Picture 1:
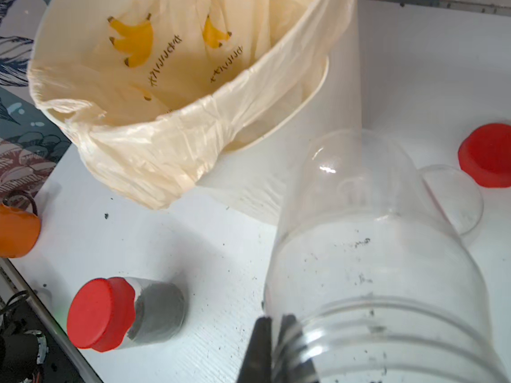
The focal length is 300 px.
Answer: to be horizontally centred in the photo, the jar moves right.
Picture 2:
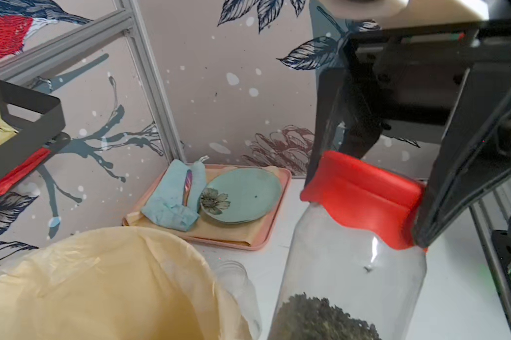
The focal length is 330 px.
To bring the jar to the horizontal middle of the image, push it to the left.
